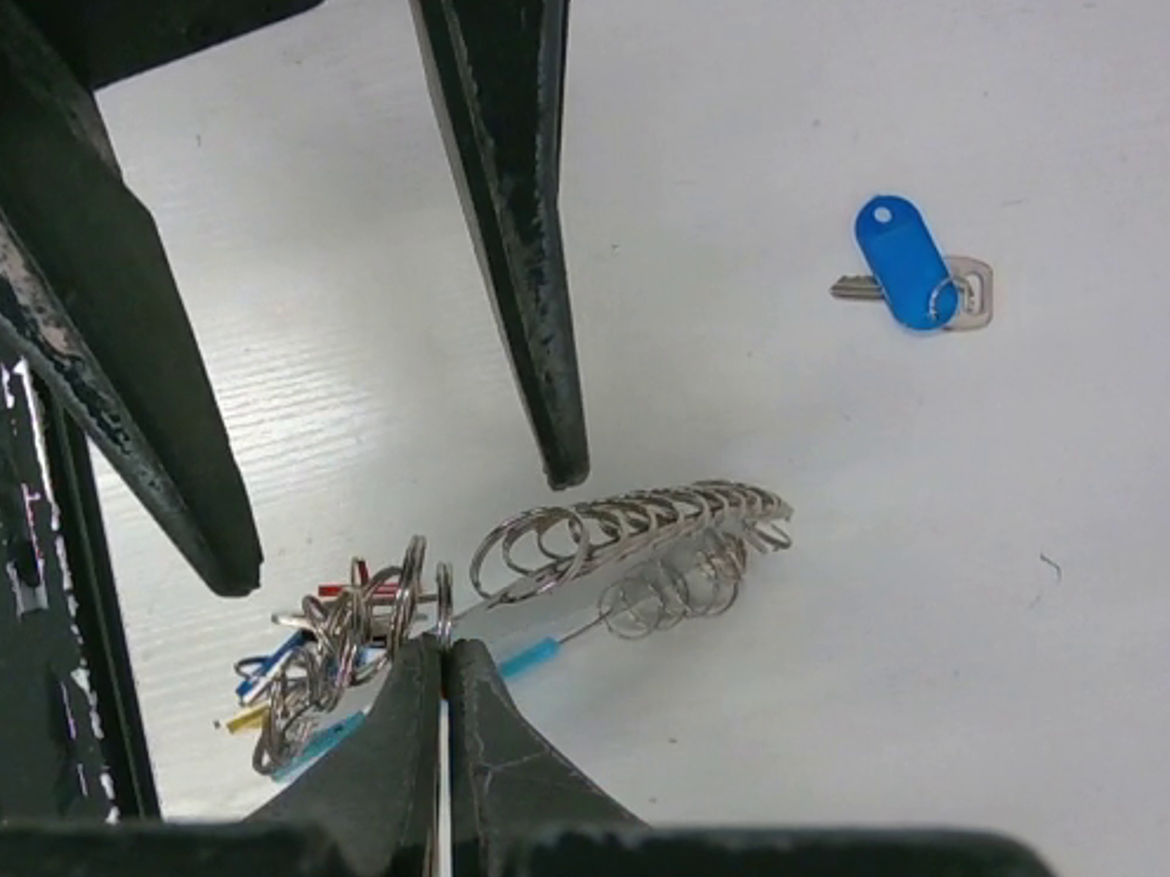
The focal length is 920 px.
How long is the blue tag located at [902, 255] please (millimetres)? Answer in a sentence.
Judging from the image, the blue tag located at [902, 255] is about 49 mm long.

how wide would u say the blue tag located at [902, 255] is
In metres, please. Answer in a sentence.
The estimated width of the blue tag located at [902, 255] is 0.021 m.

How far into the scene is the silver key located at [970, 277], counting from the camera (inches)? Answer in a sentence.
From the lens, the silver key located at [970, 277] is about 12.0 in away.

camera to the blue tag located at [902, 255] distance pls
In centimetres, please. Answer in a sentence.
Looking through the camera, the blue tag located at [902, 255] is about 30.3 cm away.

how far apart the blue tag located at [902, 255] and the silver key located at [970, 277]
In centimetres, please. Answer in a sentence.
The 3D distance between the blue tag located at [902, 255] and the silver key located at [970, 277] comes to 2.5 cm.

